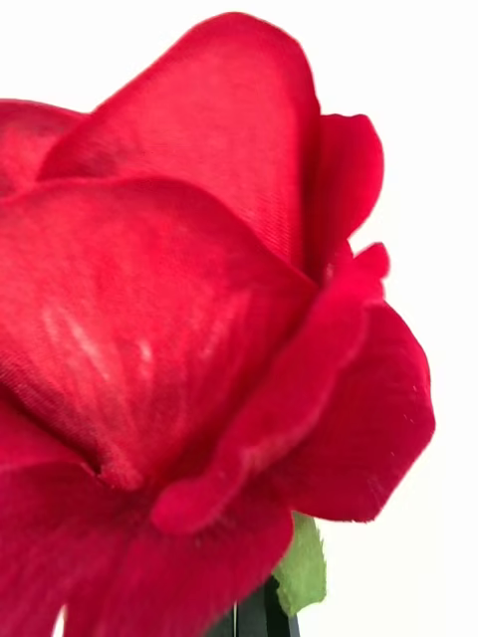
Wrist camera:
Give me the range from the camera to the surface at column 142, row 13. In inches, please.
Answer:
4.5 inches
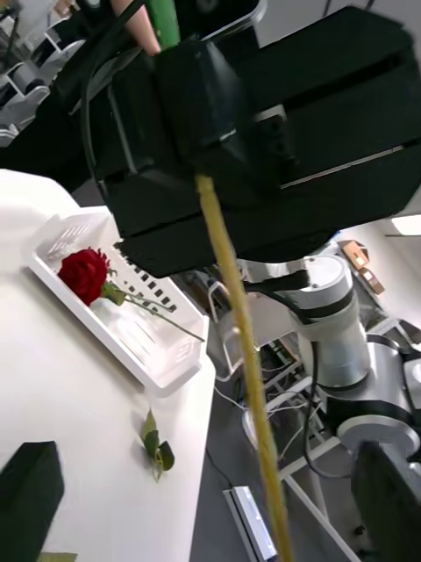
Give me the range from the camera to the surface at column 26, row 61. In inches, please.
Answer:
74.5 inches
